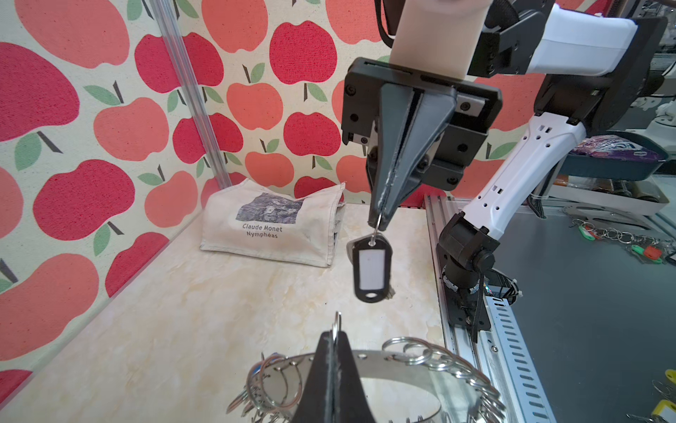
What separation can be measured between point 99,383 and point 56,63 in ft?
1.85

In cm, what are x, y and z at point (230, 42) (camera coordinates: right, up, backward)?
(-28.2, 42.1, -65.0)

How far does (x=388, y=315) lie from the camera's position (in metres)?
0.46

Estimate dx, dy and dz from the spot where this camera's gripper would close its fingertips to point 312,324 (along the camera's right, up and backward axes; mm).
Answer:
(-38, -162, -363)

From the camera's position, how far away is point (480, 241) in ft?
1.31

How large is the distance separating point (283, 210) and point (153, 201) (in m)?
0.38

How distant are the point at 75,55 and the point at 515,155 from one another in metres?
0.87

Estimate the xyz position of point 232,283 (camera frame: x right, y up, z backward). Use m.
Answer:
(-0.232, -0.166, -0.546)

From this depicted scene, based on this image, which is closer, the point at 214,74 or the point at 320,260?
the point at 320,260

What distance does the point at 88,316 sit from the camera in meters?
0.53

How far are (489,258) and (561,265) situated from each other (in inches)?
10.43

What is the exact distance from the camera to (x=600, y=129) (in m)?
0.35

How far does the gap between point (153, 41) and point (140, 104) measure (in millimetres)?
167

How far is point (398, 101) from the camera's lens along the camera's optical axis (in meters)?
0.14

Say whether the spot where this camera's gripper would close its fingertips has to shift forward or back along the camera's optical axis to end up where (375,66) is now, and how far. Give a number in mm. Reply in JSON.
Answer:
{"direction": "forward", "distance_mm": 64}

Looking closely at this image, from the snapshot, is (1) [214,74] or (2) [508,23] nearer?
(2) [508,23]

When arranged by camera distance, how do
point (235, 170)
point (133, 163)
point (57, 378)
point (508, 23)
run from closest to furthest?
point (508, 23), point (57, 378), point (133, 163), point (235, 170)

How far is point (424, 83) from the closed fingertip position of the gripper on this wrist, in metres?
0.14

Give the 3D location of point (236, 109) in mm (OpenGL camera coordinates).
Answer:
(-306, 290, -754)

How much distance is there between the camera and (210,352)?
430 millimetres

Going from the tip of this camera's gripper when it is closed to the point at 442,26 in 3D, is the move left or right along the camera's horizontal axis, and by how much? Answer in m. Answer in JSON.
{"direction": "right", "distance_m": 0.060}

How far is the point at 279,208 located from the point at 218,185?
422 mm

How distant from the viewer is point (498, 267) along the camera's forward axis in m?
0.53

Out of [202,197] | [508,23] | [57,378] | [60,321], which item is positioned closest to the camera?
[508,23]

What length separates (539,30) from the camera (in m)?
0.23

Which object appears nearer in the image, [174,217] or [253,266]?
[253,266]

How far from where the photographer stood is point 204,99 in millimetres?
763
